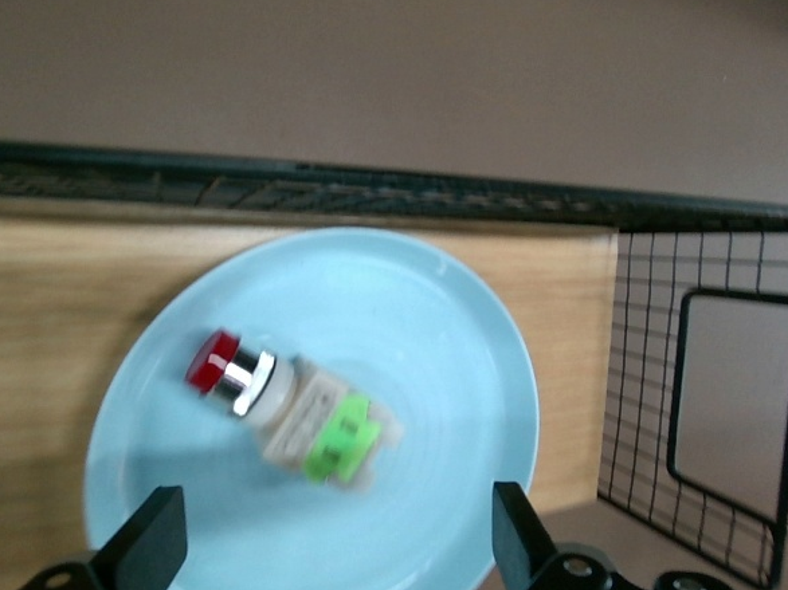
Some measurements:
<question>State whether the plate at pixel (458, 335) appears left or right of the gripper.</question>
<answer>From what I can see, right.</answer>
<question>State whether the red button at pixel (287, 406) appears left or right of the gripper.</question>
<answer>From what I can see, left.</answer>
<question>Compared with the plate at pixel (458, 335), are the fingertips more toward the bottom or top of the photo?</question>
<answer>The fingertips are closer to the bottom edge than the plate at pixel (458, 335).</answer>
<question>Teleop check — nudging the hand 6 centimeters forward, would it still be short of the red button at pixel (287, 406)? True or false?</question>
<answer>False</answer>
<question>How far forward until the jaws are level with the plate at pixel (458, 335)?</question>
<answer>Still 8.4 centimeters.</answer>
